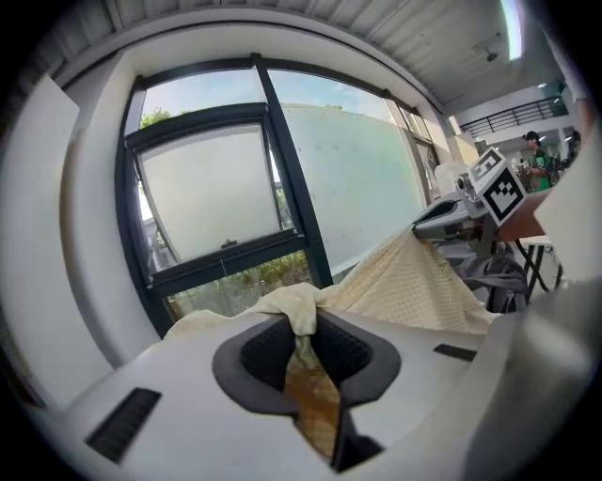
Which one is more in the foreground, the point at (267, 198) or the point at (329, 176)?
The point at (267, 198).
Could you tell me how far apart the point at (224, 190) and the point at (237, 212) really are?
146 millimetres.
Depth estimate for the point at (224, 190), please.
694 millimetres.
What's farther from the viewpoint: the point at (355, 205) or the point at (275, 227)?
The point at (355, 205).
